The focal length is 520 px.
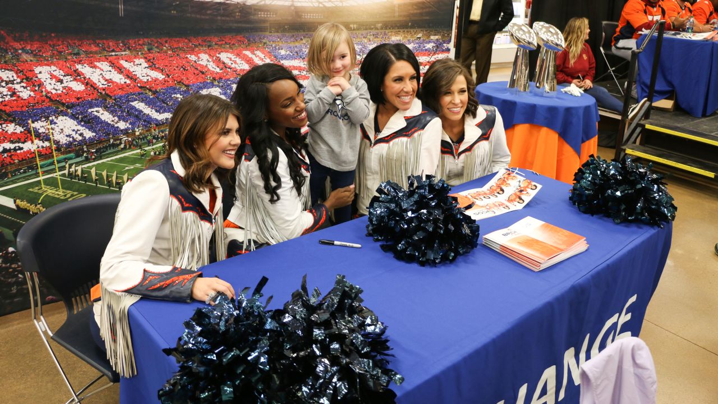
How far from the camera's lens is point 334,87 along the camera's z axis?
225 cm

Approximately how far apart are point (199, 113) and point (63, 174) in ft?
5.28

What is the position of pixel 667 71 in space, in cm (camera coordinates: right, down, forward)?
(316, -134, 534)

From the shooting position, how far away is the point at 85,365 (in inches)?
94.7

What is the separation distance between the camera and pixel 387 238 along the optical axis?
5.71 feet

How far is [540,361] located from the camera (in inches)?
59.6

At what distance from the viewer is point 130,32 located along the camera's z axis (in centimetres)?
289

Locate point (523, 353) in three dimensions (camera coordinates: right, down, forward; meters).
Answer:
(0.45, 0.41, 1.42)

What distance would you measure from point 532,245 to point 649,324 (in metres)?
1.48

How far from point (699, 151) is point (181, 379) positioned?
517 cm

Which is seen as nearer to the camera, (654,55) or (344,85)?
(344,85)

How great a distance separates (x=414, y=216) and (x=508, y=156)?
113cm

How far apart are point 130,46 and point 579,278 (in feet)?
8.53

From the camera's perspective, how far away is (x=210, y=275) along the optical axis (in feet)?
5.09

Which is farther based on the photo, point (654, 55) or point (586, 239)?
point (654, 55)

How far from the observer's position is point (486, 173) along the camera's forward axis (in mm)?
2582

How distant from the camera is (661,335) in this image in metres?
2.63

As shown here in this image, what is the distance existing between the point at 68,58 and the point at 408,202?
6.87 feet

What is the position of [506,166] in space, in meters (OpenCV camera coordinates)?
(0.73, -0.17, 2.58)

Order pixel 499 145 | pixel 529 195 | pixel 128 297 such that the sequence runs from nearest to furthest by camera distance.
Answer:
pixel 128 297
pixel 529 195
pixel 499 145

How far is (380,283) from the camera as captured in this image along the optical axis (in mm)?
1524

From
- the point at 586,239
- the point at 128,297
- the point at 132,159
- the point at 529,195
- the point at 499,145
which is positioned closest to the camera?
the point at 128,297

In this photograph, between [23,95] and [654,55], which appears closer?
[23,95]
